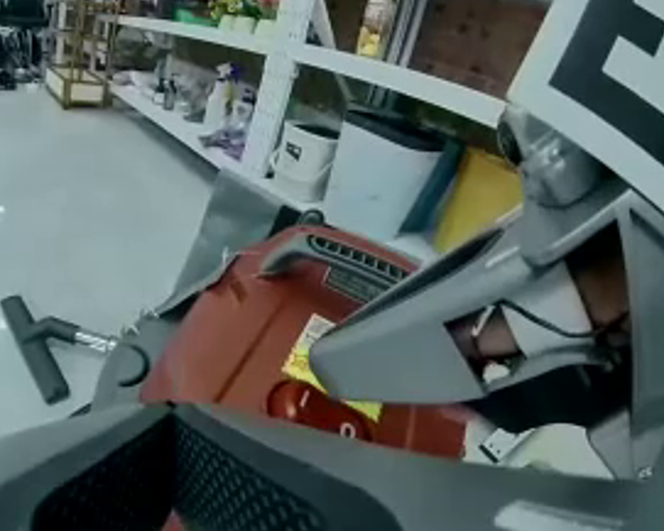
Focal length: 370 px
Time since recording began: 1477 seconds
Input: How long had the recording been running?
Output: The recording had been running for 1477 seconds.
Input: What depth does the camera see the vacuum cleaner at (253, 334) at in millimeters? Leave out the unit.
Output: 215
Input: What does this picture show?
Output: A red machine that looks like a vacuum cleaner stands on a pale floor in front of white shelves holding bottles and bins, with grey gripper parts in the foreground.
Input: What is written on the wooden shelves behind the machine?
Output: The shelves are white rather than bare wood, and no writing can be read on them.
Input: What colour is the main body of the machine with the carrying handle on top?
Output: The main body of the machine is red.
